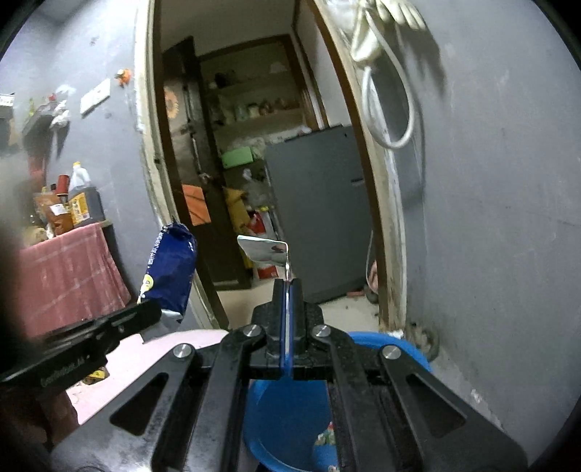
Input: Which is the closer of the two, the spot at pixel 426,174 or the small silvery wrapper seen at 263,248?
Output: That would be the small silvery wrapper seen at 263,248.
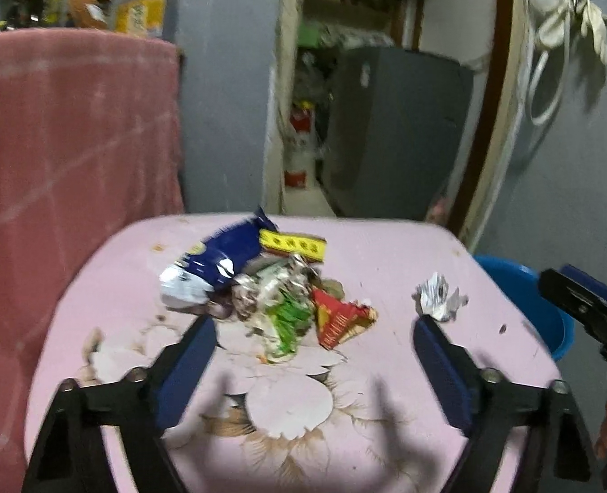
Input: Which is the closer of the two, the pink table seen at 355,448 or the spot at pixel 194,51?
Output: That would be the pink table seen at 355,448.
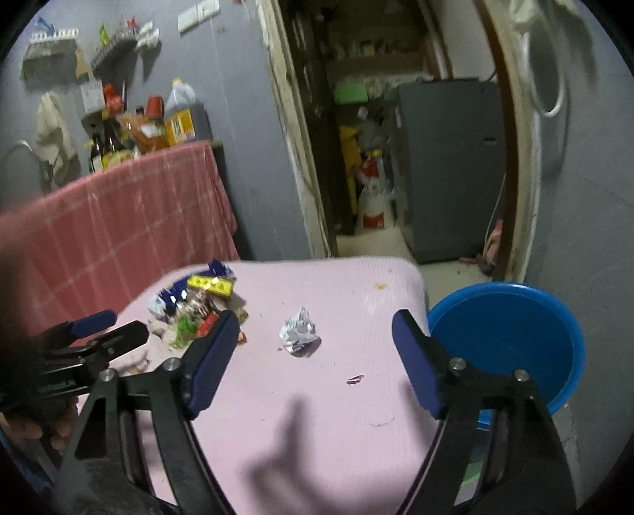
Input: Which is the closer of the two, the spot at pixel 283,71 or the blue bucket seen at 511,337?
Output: That would be the blue bucket seen at 511,337.
